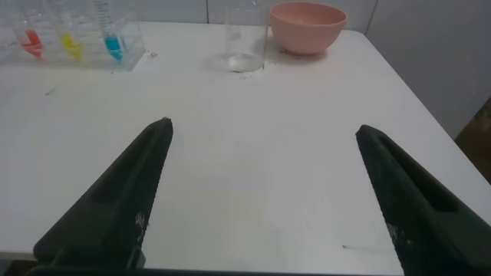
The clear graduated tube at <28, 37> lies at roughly 0.43 meters from the camera.
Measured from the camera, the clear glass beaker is 0.42 meters away.
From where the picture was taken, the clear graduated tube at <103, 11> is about 0.40 meters away.
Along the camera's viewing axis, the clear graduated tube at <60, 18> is 0.40 meters out.
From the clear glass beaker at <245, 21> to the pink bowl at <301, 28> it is 0.10 meters.
